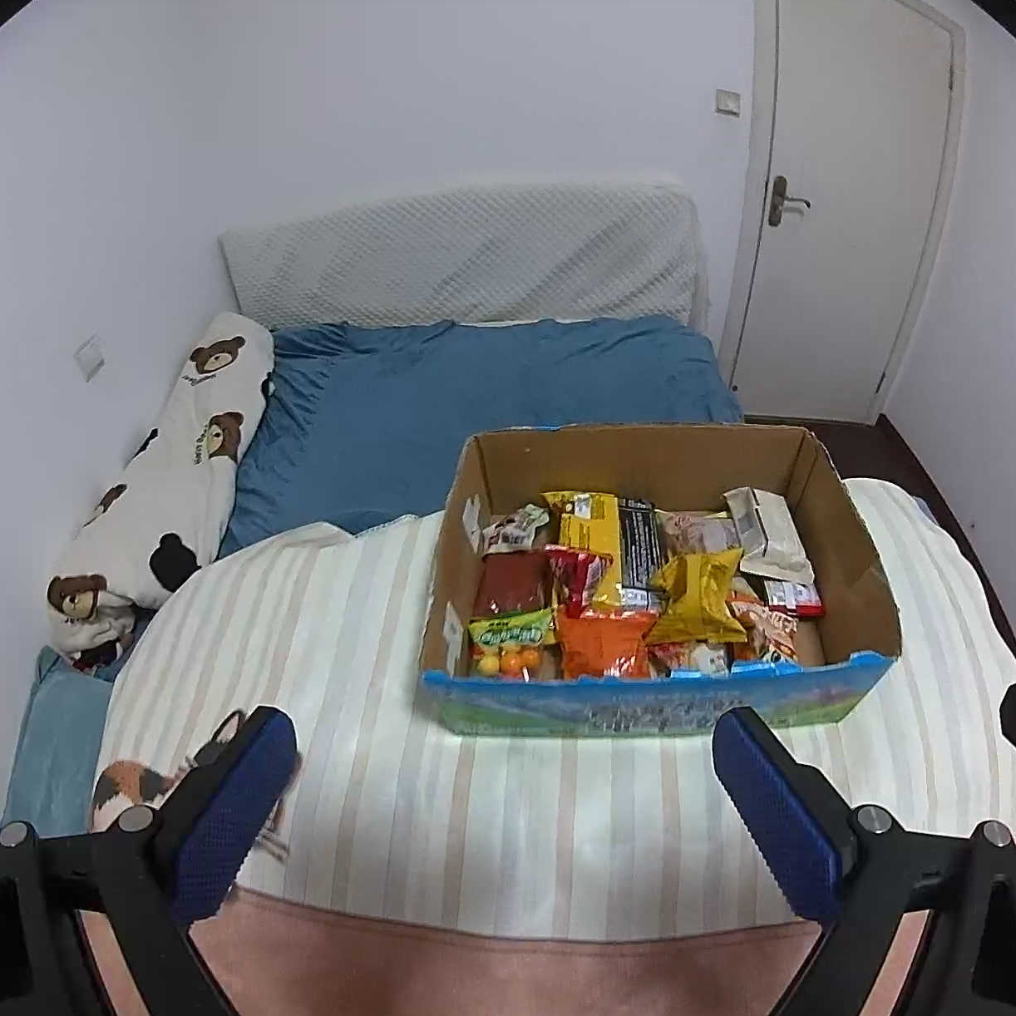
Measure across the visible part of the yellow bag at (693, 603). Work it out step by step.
Actual size ≈ 6.9 cm
Endpoints: (690, 553), (696, 643)
Size in pixels = √((696 − 690)² + (643 − 553)²) = 90 px
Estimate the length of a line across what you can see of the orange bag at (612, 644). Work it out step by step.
Actual size ≈ 6.5 cm
Endpoints: (560, 645), (645, 644)
Size in pixels = √((645 − 560)² + (645 − 644)²) = 85 px
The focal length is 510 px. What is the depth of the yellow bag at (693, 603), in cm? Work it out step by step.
Depth = focal length × actual size / size in pixels = 510 × 6.9 / 90 = 39.1 cm
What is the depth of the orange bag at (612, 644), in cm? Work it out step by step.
Depth = focal length × actual size / size in pixels = 510 × 6.5 / 85 = 39.0 cm
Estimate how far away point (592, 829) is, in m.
0.327
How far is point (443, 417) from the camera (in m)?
1.177
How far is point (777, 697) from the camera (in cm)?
29.9
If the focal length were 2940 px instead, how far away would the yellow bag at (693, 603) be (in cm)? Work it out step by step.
Depth = focal length × actual size / size in pixels = 2940 × 6.9 / 90 = 225.4 cm
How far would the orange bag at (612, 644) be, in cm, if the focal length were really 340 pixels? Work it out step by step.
Depth = focal length × actual size / size in pixels = 340 × 6.5 / 85 = 26.0 cm
